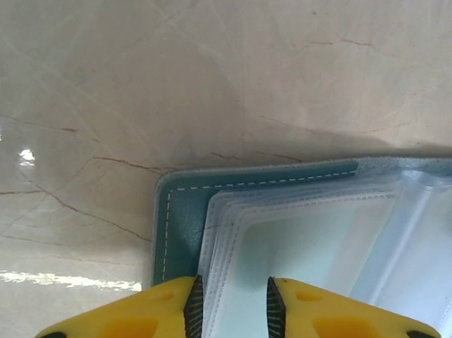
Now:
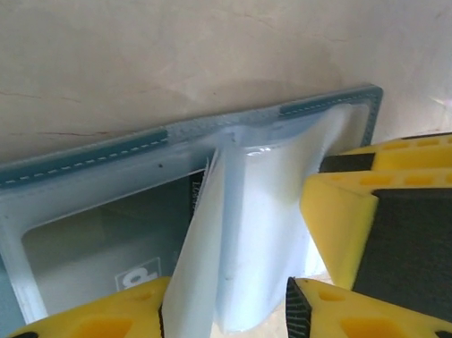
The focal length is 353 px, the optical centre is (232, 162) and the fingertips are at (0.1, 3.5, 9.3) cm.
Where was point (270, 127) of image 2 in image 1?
[445, 176]
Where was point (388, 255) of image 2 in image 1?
out of view
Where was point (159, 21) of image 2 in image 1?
[400, 72]
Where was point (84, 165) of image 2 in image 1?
[287, 182]
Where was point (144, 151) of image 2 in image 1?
[334, 179]
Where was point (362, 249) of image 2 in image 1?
out of view
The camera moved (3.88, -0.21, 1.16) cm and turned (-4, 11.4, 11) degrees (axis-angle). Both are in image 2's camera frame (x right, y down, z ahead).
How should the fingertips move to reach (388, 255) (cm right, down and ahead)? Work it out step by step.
Same point in image 1: out of view, so can't triangulate
Depth by eye ≈ 9.6 cm
Right of the camera = (x - centre x) * depth / focal length = (388 - 232) * 9.6 / 353 = 4.2 cm
Down from the camera = (y - centre y) * depth / focal length = (255 - 162) * 9.6 / 353 = 2.5 cm
Offset = (right, down, depth) - fingertips = (4.2, 2.5, 9.6) - (0.1, 3.5, 9.3) = (4.1, -1.0, 0.3) cm
Would the fingertips close on that exact spot? maybe
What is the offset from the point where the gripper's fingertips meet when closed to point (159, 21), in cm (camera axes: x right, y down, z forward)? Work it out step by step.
Same point in image 1: (400, 72)
Lens distortion: small
Without the rotation = (400, 72) rotated by (4, -11.4, -11) degrees = (302, 29)
Parallax in x = 302 - 159 = 143 px
Pixels from centre = 302 - 232 = 70 px
Depth = (focal length * move right - pixels from centre * move ahead) / parallax = (353 * 3.88 - 70 * 1.16) / 143 = (1369.64 - 81.2) / 143 = 1288.44 / 143 = 9.0 cm
Right of the camera = (x - centre x) * depth / focal length = (159 - 232) * 9.0 / 353 = -1.9 cm
Down from the camera = (y - centre y) * depth / focal length = (21 - 162) * 9.0 / 353 = -3.6 cm
Offset = (right, down, depth) - fingertips = (-1.9, -3.6, 9.0) - (0.1, 3.5, 9.3) = (-2.0, -7.1, -0.3) cm
Would the fingertips close on that exact spot? no
